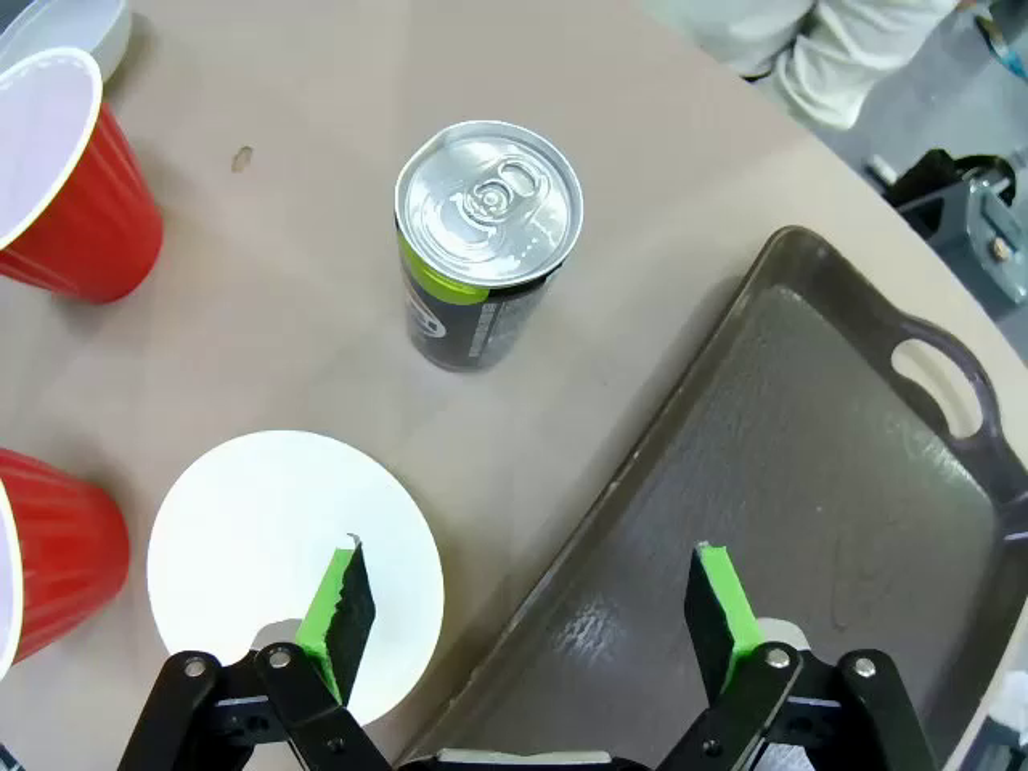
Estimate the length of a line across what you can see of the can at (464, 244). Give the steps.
Actual size ≈ 4.6 cm
Edge pixels: (400, 244), (572, 244)
Size in pixels = 572 - 400 = 172 px
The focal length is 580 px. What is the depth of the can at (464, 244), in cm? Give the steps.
Depth = focal length × actual size / size in pixels = 580 × 4.6 / 172 = 15.5 cm
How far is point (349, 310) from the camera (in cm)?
25.6
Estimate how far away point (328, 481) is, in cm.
19.9
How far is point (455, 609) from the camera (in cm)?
24.1
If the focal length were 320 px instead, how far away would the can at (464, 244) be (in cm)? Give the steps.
Depth = focal length × actual size / size in pixels = 320 × 4.6 / 172 = 8.6 cm
